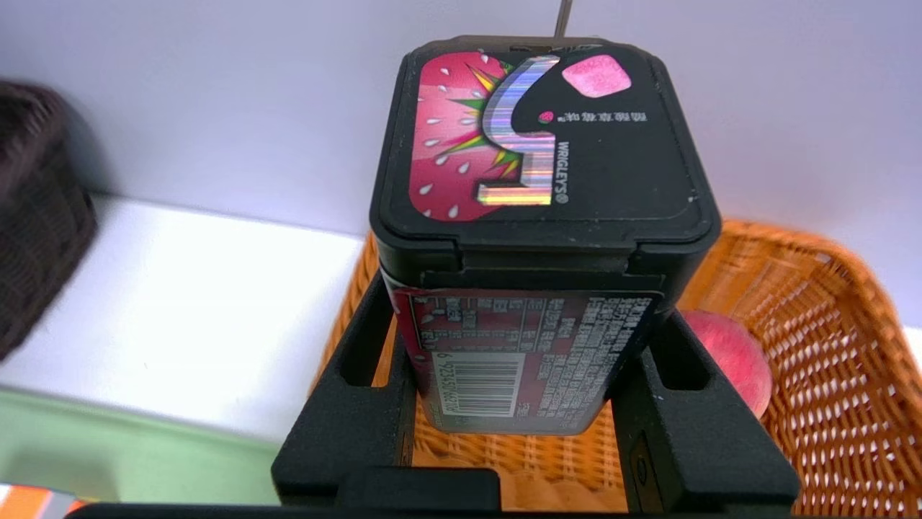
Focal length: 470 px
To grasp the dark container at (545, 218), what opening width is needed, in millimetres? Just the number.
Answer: 46
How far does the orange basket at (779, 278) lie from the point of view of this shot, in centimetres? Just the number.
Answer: 29.6
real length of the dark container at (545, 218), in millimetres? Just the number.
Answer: 89
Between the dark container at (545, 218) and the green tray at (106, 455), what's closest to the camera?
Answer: dark container
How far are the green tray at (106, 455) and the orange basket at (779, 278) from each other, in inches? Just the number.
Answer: 16.8
